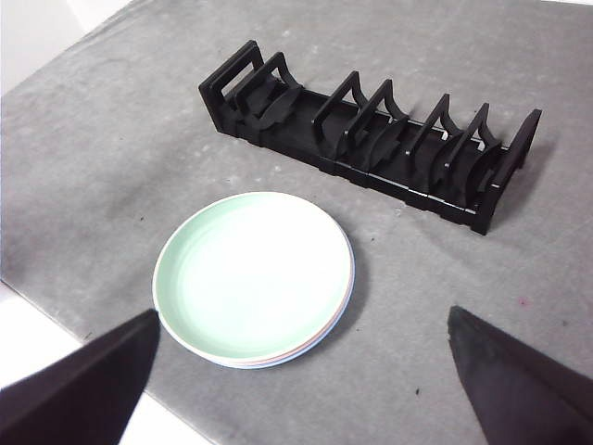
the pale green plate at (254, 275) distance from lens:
0.46 meters.
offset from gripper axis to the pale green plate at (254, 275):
Left: 0.05 meters, down: 0.15 meters.
